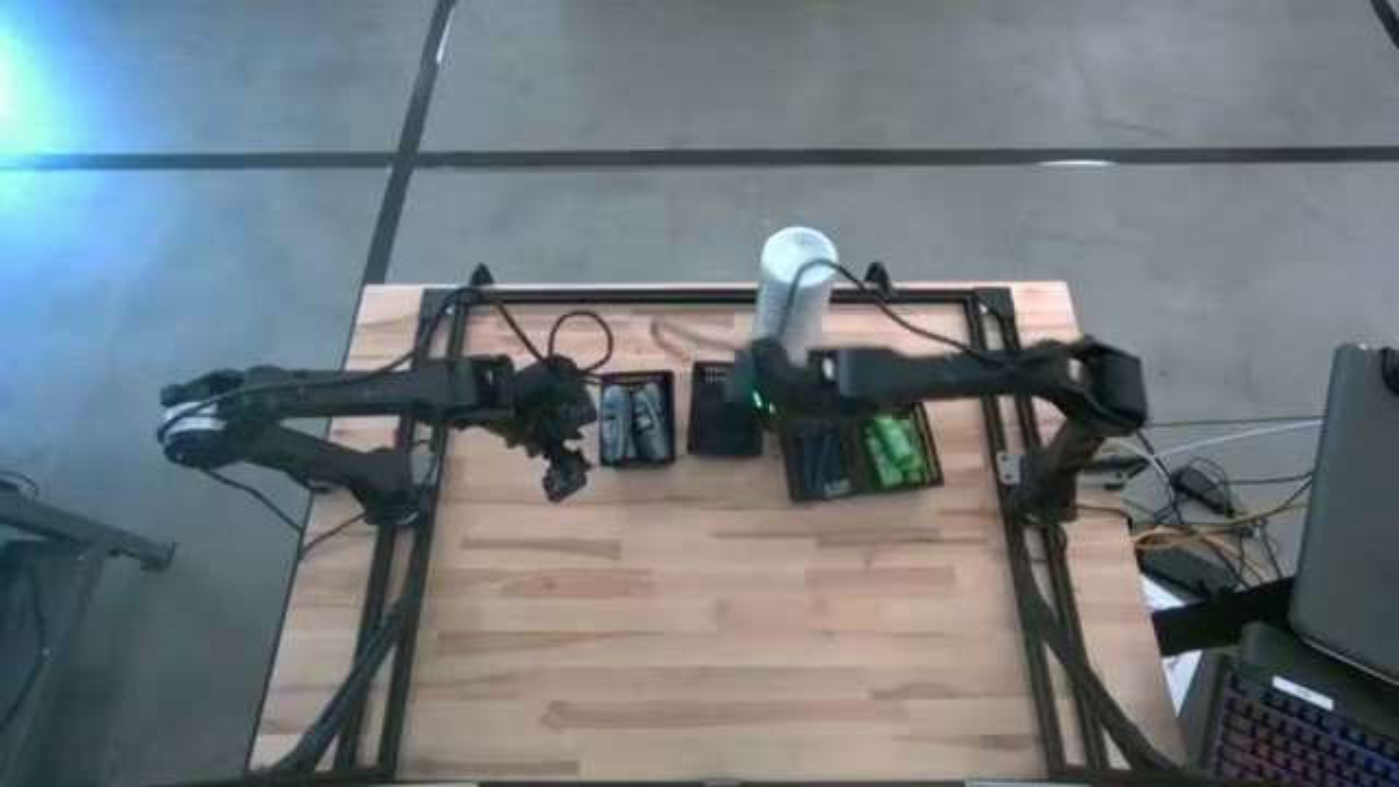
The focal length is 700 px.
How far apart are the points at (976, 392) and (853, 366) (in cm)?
12.4
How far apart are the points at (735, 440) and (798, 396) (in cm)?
12.5
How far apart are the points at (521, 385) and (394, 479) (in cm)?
25.6
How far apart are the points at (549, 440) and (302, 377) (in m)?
0.29
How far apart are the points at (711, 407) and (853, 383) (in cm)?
18.4
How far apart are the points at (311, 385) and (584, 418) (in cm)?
31.0
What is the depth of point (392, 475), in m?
0.90
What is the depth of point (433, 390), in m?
0.75
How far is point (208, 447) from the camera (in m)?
0.67
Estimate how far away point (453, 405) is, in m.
0.75
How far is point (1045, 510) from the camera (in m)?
0.91
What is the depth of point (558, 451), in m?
0.91
